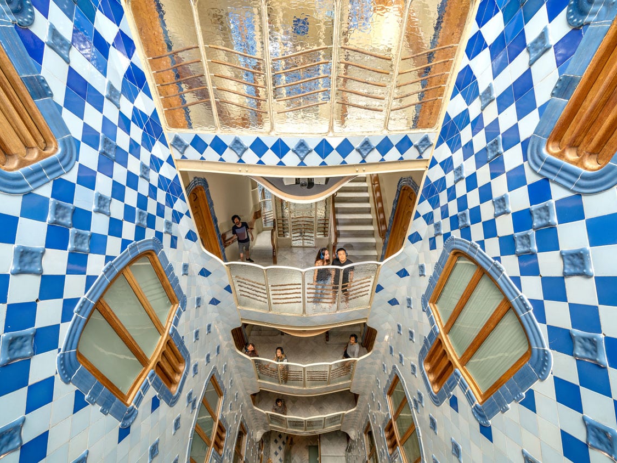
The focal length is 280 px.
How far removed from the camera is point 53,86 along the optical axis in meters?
2.02

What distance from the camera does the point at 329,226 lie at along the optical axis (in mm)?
7185

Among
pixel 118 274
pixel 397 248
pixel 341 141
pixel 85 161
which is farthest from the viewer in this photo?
pixel 397 248

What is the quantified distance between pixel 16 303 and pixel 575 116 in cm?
394

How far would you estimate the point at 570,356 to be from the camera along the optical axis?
202cm

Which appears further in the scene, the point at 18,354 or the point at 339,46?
the point at 339,46

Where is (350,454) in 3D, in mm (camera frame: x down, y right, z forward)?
(6870, 1284, 8737)

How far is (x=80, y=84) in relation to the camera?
224cm

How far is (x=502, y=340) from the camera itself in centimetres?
272

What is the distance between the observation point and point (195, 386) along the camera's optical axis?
444 cm

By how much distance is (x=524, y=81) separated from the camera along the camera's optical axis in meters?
2.25

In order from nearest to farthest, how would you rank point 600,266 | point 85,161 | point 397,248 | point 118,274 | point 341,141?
point 600,266 → point 85,161 → point 118,274 → point 341,141 → point 397,248

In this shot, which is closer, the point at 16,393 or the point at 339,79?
the point at 16,393

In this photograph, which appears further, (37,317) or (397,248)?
(397,248)

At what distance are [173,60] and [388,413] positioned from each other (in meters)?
6.95

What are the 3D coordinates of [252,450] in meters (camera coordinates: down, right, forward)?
(6.21, -1.61, 7.98)

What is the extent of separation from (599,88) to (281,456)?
36.9ft

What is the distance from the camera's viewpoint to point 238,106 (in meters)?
3.12

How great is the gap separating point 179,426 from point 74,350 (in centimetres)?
246

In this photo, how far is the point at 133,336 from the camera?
3051 mm

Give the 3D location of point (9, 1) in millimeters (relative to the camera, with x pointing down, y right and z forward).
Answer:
(-1424, -1855, 1693)

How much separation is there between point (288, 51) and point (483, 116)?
6.49ft

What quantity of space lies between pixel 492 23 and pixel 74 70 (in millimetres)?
3521
